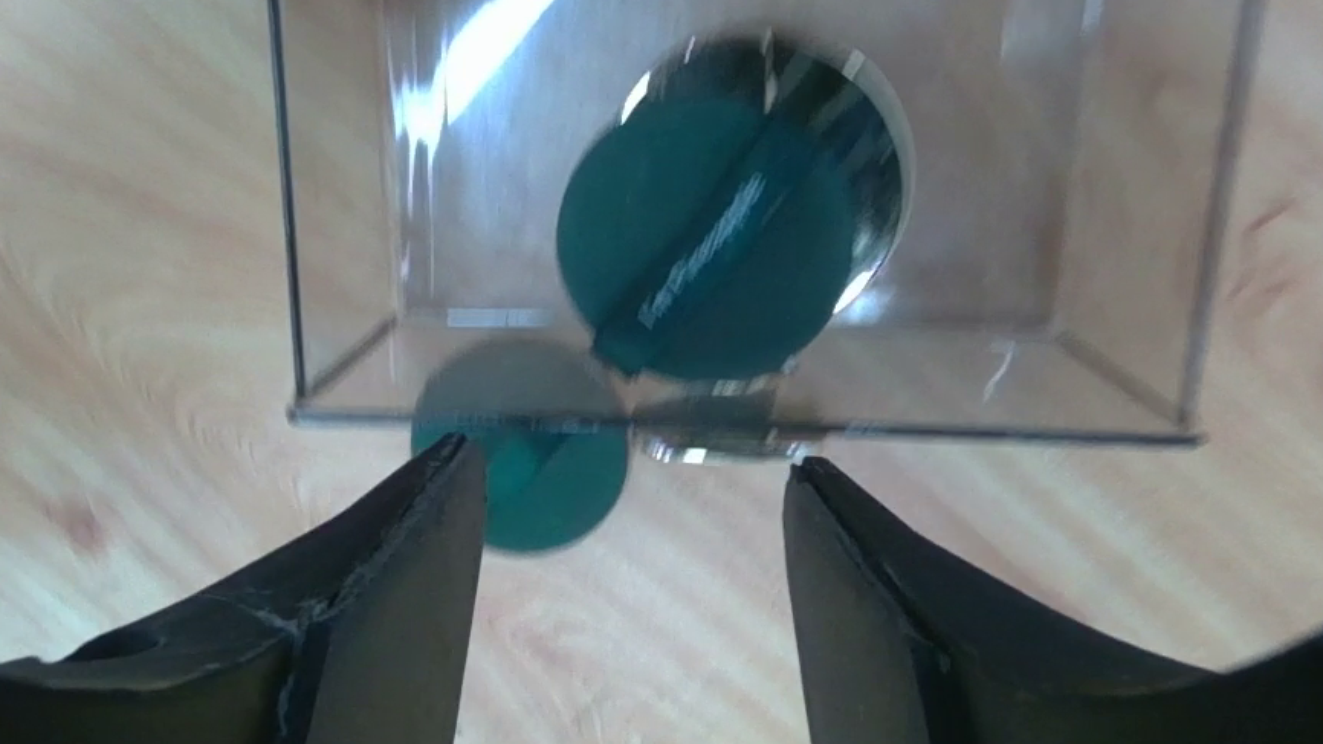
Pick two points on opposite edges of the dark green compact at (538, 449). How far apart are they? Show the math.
Physical span ~ 5.3 cm
Opposite edges: (461, 355), (597, 522)
Span in the image = sqrt((597 - 461)**2 + (522 - 355)**2) = 215 px
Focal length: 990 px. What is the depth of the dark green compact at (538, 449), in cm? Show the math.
Depth = focal length * physical span / span in the image = 990 * 5.3 / 215 = 24.4 cm
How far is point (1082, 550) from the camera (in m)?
0.246
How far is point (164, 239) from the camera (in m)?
0.237
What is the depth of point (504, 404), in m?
0.243
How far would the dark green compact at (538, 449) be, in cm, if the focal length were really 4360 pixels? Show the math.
Depth = focal length * physical span / span in the image = 4360 * 5.3 / 215 = 107.5 cm
